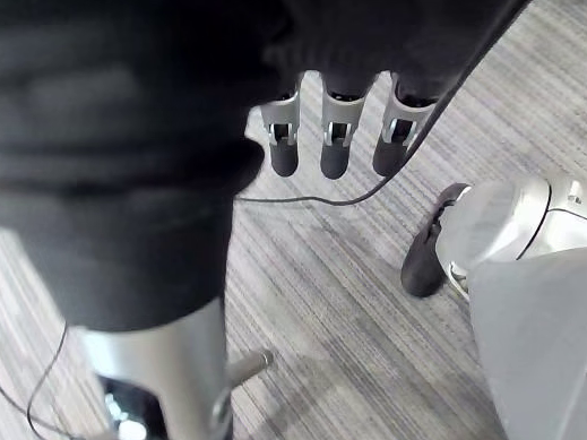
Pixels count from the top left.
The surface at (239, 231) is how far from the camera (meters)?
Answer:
About 0.692 meters.
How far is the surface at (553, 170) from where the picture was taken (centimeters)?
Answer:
About 53.7 centimeters.
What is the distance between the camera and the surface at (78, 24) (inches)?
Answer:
About 2.1 inches.
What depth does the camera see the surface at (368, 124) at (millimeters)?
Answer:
About 632 millimeters.
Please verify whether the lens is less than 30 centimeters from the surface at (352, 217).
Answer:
No.
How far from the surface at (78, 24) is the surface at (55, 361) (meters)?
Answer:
About 0.909 meters.
